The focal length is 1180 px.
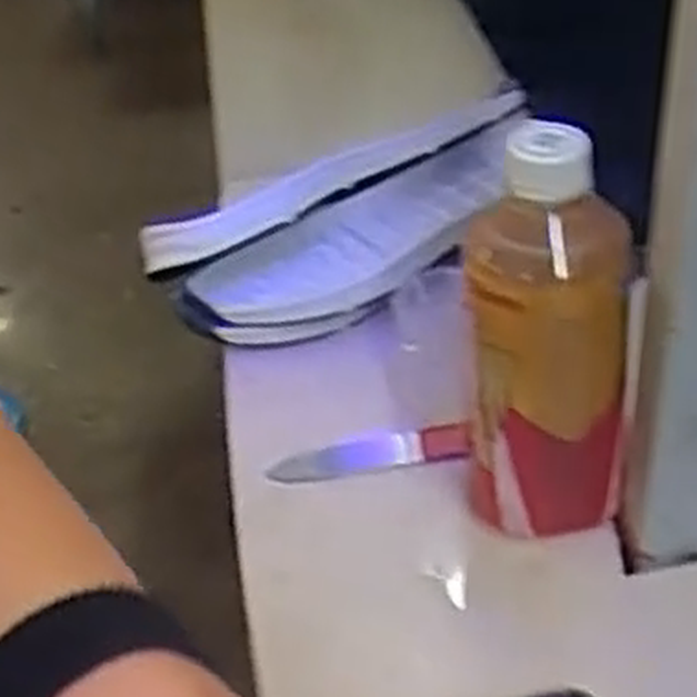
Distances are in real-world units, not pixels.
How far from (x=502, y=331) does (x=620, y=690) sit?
154 millimetres

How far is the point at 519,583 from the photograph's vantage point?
0.522 m

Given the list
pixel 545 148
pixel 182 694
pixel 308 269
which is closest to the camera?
pixel 182 694

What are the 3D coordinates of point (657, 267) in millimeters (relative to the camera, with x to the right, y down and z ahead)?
(112, -29, 427)

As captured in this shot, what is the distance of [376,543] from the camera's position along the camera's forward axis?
1.775ft

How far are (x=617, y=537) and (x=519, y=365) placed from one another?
9.9 cm

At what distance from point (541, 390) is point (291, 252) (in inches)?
9.58

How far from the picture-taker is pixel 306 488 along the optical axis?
563 mm

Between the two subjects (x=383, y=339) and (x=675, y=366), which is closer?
(x=675, y=366)

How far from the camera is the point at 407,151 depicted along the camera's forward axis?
2.281ft

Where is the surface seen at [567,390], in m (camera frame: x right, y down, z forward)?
(0.088, 0.017, 0.473)

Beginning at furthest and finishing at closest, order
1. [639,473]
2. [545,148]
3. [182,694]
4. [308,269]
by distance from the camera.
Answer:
[308,269]
[639,473]
[545,148]
[182,694]

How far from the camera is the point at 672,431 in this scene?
478 mm

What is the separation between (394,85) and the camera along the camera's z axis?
4.198 feet

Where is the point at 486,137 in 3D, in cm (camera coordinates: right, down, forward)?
(8.4, -12.9, 72.2)

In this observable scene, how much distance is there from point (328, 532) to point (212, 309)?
159 mm

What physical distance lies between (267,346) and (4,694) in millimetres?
419

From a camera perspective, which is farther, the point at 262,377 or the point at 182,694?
the point at 262,377

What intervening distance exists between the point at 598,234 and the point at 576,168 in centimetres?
2.7

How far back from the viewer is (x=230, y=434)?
1.918 ft

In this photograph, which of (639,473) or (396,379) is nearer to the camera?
(639,473)

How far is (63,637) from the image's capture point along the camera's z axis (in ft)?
0.794

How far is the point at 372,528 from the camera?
1.796 ft
